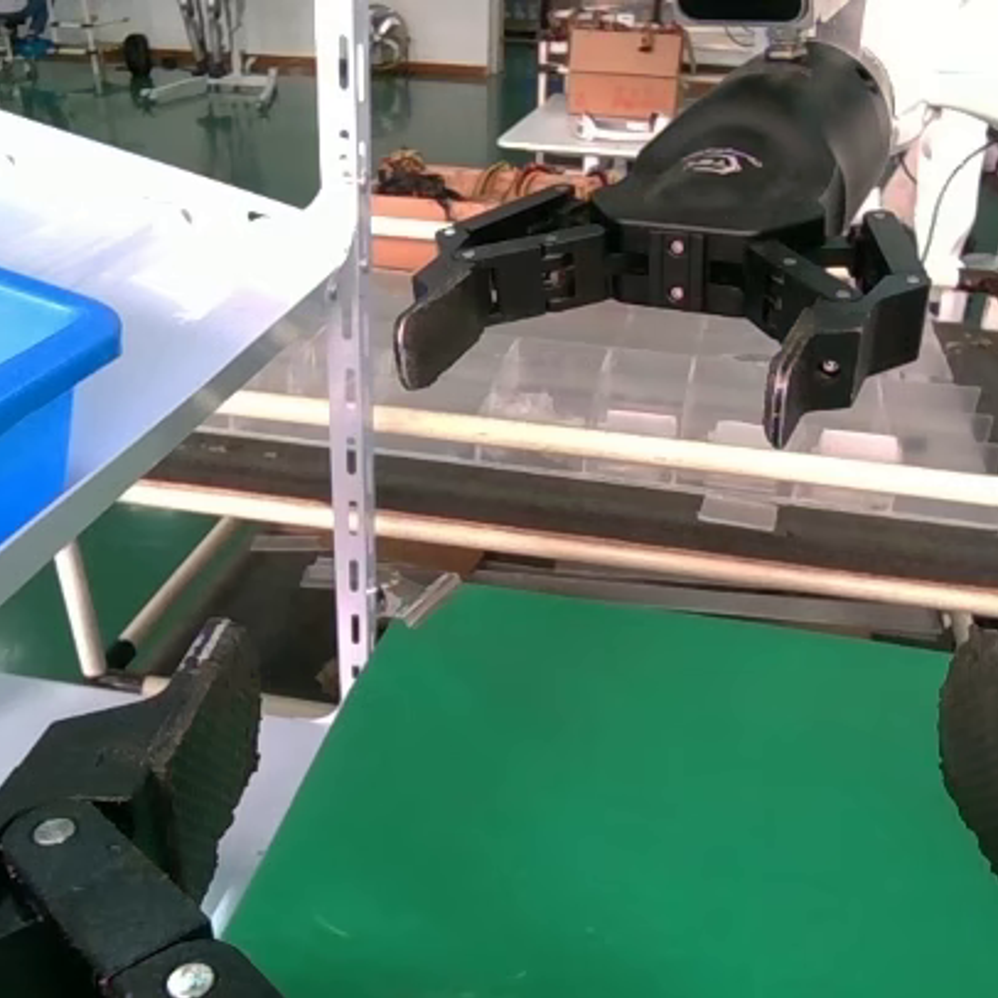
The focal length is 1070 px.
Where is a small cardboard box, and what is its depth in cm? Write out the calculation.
Location: (620, 60)
Edges: (568, 72), (679, 75)
Size in pixels = sqrt((679 - 568)**2 + (75 - 72)**2) = 111 px
True size ~ 34.6 cm
Distance from the camera = focal length * true size / size in pixels = 1070 * 34.6 / 111 = 333.5 cm
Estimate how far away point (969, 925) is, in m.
0.598
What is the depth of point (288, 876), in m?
0.599
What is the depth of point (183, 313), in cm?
51.6
